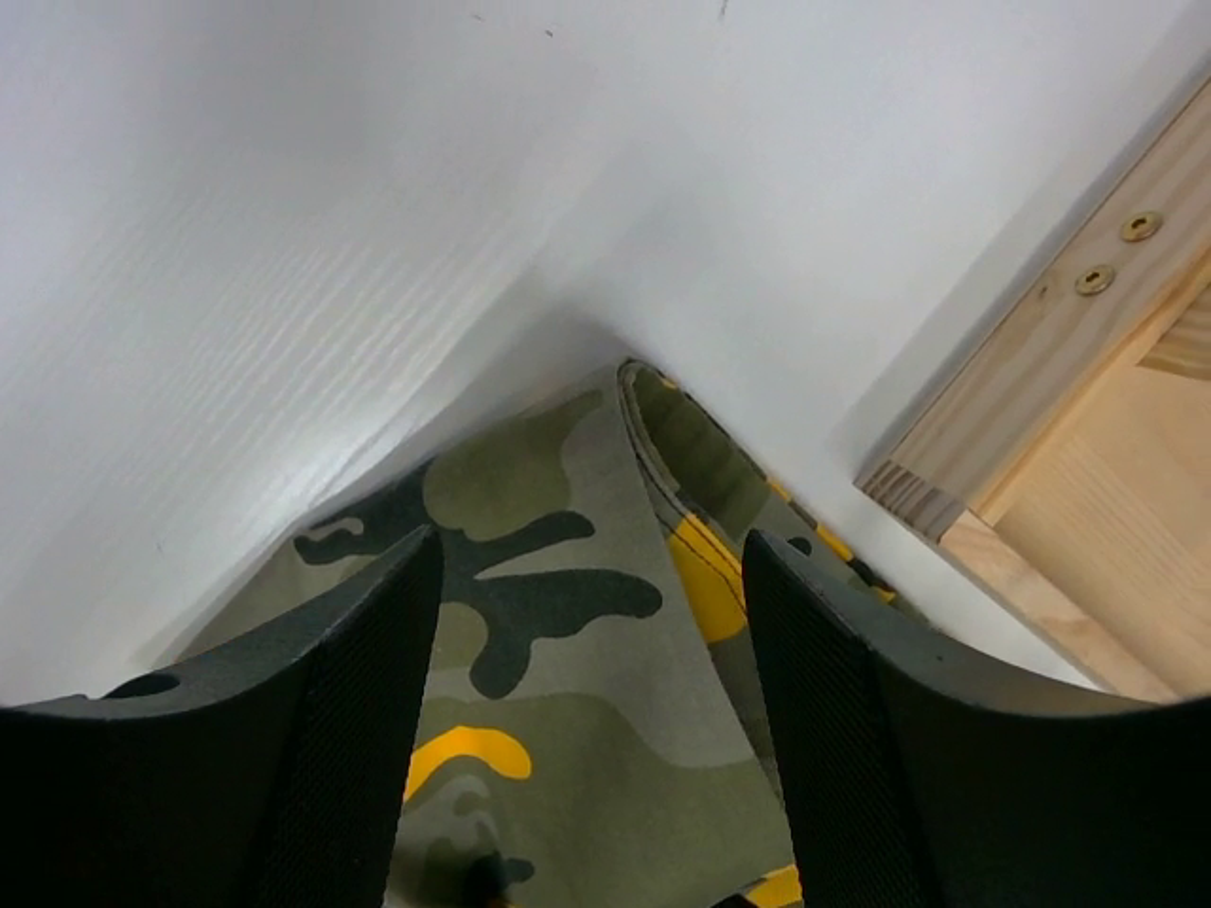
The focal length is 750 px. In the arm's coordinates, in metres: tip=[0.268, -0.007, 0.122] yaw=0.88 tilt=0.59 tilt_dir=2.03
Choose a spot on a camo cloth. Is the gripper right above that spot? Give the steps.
Camo cloth: at (595, 770)
Going straight down, the gripper lands at: (517, 425)
Offset right in the picture ≈ 0.016 m
Offset up in the picture ≈ -0.112 m
Picture right, in the arm's axes = (cos(yaw), sin(yaw)) = (cos(0.88), sin(0.88)) = (0.637, 0.771)
Picture up, in the arm's axes = (-sin(yaw), cos(yaw)) = (-0.771, 0.637)
Move = offset right × picture right + offset up × picture up = 0.016 × (0.637, 0.771) + (-0.112) × (-0.771, 0.637) = (0.097, -0.059) m
New position = tip + move = (0.268, -0.007) + (0.097, -0.059) = (0.365, -0.066) m
Distance to move = √(0.097² + (-0.059)²) = 0.114 m
Lined up (within 0.02 m)? 0.114 ≥ 0.02, so no
